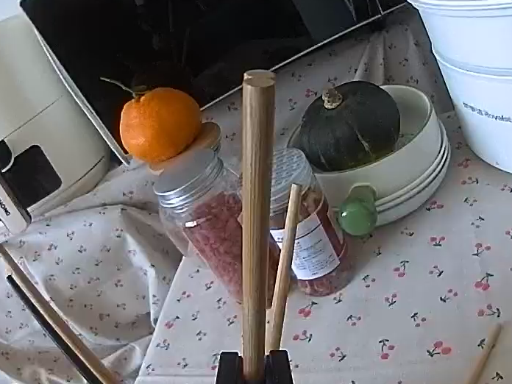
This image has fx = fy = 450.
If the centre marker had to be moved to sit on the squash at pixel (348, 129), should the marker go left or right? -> Right
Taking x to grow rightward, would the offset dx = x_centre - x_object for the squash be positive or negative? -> Negative
